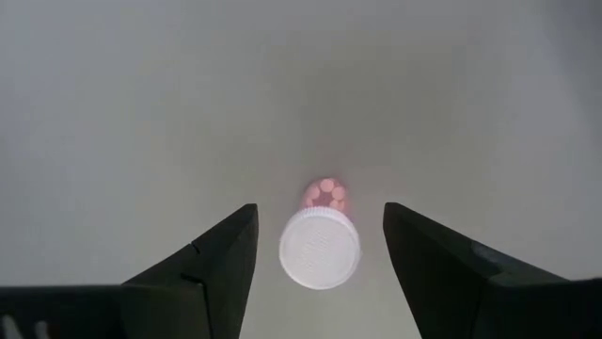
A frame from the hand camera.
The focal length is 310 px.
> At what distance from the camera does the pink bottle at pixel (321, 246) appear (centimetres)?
9.5 cm
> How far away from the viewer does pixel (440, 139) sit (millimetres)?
145 mm
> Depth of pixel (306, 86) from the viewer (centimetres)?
15.0 cm
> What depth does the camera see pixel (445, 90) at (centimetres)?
14.2 cm
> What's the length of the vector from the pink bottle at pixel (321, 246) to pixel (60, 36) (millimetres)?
177 mm
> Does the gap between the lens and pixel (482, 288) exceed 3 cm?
Yes
